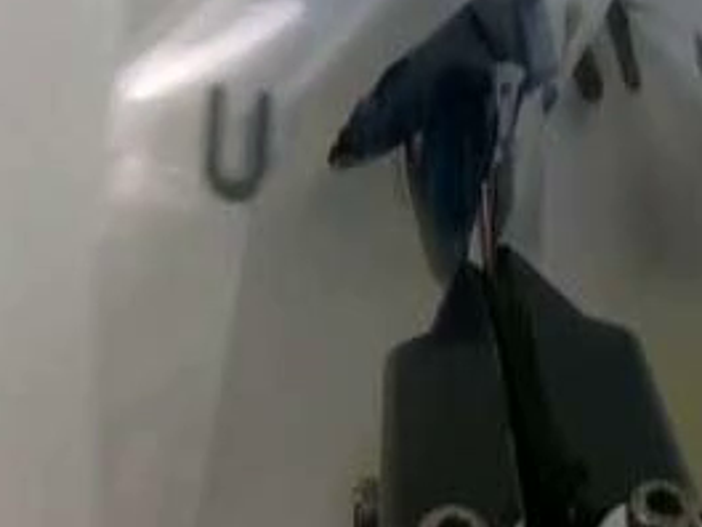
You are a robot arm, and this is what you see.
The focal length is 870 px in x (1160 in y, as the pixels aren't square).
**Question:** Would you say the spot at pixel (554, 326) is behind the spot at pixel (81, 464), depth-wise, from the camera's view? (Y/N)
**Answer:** N.

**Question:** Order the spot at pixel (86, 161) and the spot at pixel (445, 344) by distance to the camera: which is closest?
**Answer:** The spot at pixel (445, 344).

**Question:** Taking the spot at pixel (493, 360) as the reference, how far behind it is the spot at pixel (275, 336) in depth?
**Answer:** 209 mm.

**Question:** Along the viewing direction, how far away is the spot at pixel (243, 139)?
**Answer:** 312 mm.

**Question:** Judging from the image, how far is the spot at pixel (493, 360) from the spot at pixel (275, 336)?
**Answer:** 215 mm.

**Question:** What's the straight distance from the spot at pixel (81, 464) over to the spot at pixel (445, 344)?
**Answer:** 350 mm.

